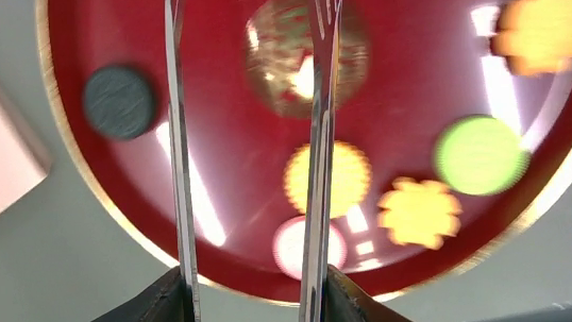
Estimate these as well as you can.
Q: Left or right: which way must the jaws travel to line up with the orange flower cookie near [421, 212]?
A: right
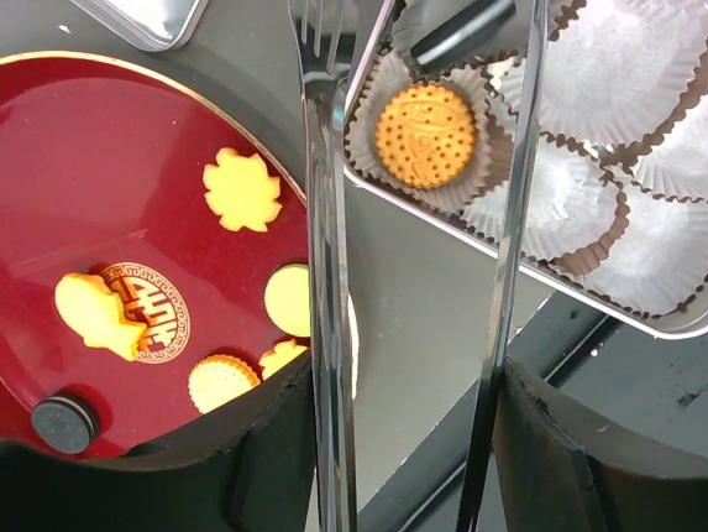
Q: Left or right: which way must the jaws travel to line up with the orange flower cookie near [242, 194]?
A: left
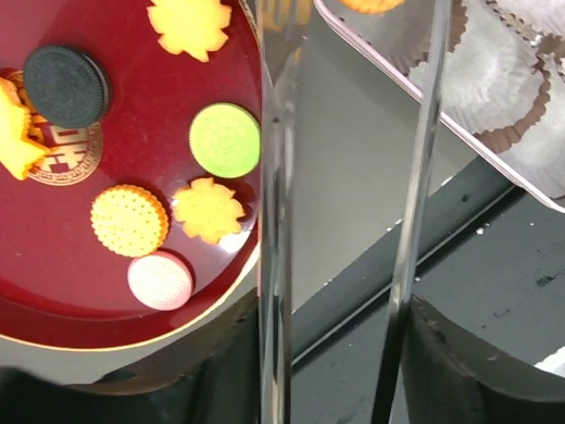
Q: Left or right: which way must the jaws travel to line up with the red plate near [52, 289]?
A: left
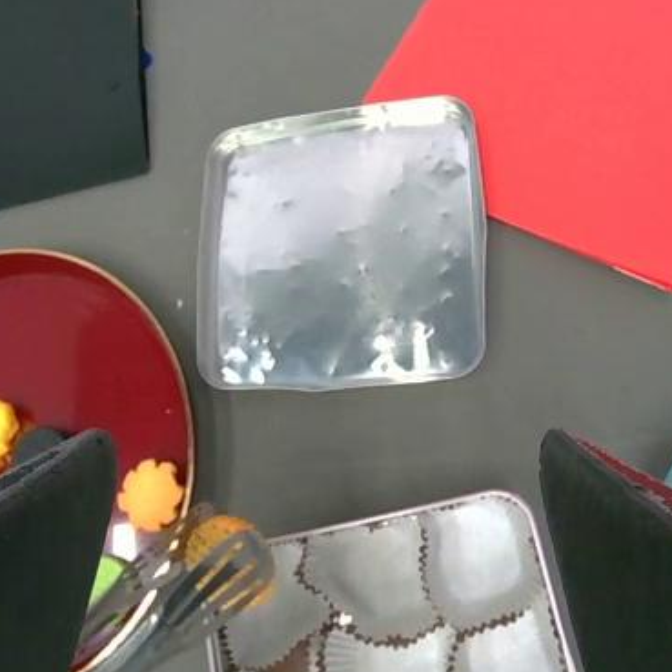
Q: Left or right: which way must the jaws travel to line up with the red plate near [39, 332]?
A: left
